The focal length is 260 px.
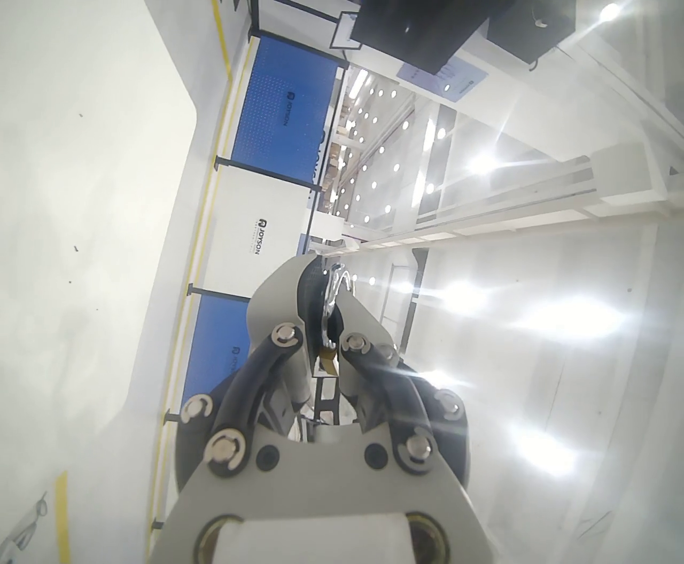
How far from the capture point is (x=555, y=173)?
3.358 meters

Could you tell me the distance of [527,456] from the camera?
11.642 feet

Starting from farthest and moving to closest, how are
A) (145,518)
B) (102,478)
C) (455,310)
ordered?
(455,310) → (145,518) → (102,478)

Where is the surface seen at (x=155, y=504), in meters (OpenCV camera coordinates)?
(-2.144, 2.707, 2.870)

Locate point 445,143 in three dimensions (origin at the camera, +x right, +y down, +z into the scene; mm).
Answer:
(2211, -2688, 4864)

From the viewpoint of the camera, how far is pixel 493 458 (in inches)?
153.48

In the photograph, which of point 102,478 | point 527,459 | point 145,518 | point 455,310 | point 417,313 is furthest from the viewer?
point 417,313

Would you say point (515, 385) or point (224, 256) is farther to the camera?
point (515, 385)

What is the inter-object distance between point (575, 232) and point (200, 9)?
194.55 inches

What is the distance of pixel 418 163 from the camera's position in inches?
203.81

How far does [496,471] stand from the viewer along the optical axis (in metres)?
3.847

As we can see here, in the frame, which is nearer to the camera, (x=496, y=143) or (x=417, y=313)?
(x=496, y=143)

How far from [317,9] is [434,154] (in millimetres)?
3492

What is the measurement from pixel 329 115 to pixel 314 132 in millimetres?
272

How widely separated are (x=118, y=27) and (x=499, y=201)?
4.951 m

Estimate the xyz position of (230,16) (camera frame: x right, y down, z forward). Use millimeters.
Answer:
(-893, -2338, 2069)

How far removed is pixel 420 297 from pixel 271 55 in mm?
4683

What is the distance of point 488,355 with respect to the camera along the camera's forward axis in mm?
4184

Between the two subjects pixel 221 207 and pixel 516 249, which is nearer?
pixel 221 207

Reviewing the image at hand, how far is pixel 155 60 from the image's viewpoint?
0.302 metres

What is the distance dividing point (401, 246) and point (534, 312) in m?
2.969

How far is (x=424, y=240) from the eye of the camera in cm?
536.1

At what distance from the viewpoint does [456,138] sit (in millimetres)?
4609
